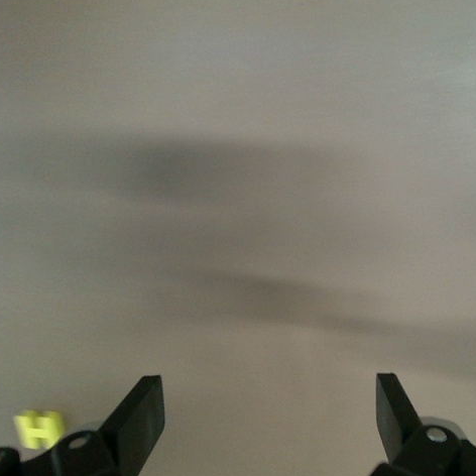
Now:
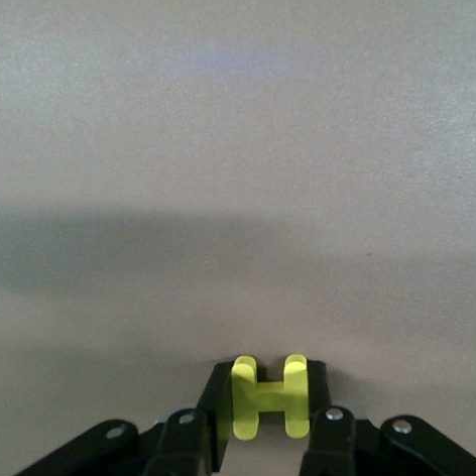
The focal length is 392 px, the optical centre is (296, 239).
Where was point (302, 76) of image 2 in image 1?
[23, 283]
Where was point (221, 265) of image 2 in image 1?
[8, 364]
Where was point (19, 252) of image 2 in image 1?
out of view
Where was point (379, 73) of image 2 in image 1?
[57, 284]
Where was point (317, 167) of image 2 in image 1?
[39, 324]
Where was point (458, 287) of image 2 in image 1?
[113, 383]
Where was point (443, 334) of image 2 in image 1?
[111, 403]
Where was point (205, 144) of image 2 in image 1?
out of view
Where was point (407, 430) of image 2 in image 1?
on the gripper
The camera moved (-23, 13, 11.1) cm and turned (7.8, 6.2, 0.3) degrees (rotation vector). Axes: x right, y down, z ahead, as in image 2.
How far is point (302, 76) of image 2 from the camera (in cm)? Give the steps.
Same point in image 1: (23, 283)
Lens distortion: small
Without the rotation = (23, 283) rotated by (-7.8, -6.2, -0.3) degrees = (-54, 347)
Shift in x = -54 - 302 = -356 px
Pixels from centre = -54 - 296 = -350 px
Depth = (focal length * move right - pixels from centre * move ahead) / shift = (392 * (-23) - (-350) * 11.1) / (-356) = (-9016 - (-3885)) / (-356) = -5131 / (-356) = 14.4 cm
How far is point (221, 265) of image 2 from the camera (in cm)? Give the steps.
Same point in image 1: (8, 364)
Lens distortion: small
Without the rotation = (8, 364) rotated by (-7.8, -6.2, -0.3) degrees = (-83, 444)
Shift in x = -83 - 221 = -304 px
Pixels from centre = -83 - 296 = -379 px
Depth = (focal length * move right - pixels from centre * move ahead) / shift = (392 * (-23) - (-379) * 11.1) / (-304) = (-9016 - (-4206.9)) / (-304) = -4809.1 / (-304) = 15.8 cm
